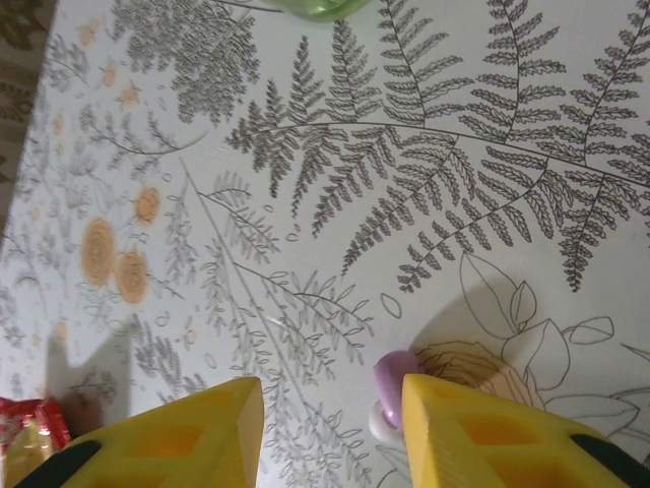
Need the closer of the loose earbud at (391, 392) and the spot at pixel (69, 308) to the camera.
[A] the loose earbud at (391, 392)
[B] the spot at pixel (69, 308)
[A]
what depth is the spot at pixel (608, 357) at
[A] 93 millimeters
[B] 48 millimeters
[A]
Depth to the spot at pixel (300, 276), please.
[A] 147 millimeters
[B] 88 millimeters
[A]
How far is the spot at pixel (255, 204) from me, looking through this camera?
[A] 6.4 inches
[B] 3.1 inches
[A]
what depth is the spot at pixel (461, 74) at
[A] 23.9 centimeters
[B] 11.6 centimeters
[B]
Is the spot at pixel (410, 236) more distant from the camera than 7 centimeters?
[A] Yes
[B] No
[A]
